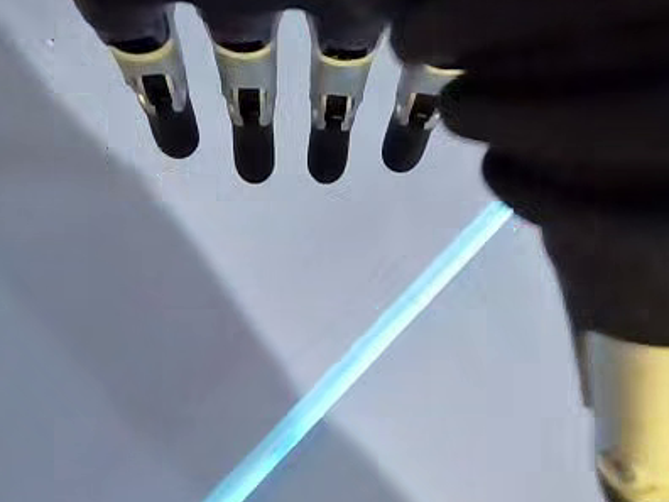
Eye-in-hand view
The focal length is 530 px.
distance camera to the spot at 112,237: 56.3cm
shallower of the spot at 56,161 and the spot at 348,289: The spot at 56,161
the spot at 169,259 range from camera: 58.6cm
